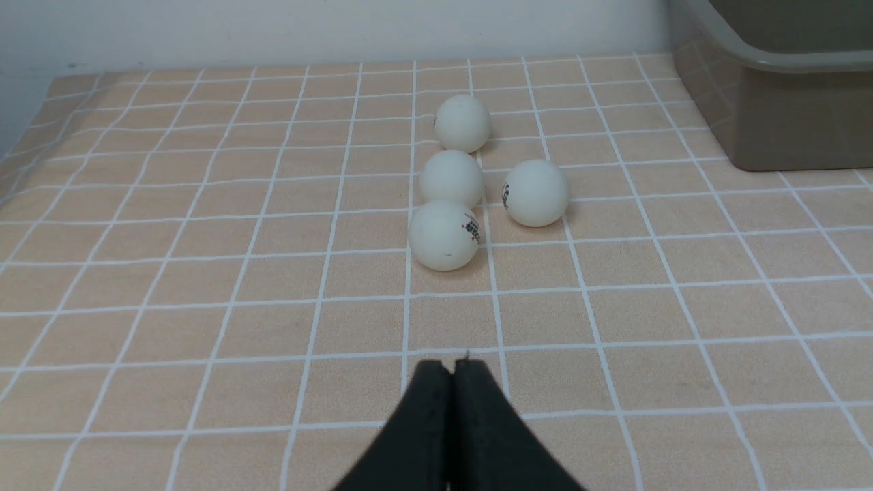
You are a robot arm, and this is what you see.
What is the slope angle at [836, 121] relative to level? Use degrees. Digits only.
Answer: 77
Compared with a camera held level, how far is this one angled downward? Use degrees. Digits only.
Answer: 40
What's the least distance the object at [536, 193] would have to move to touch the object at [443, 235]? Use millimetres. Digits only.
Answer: 36
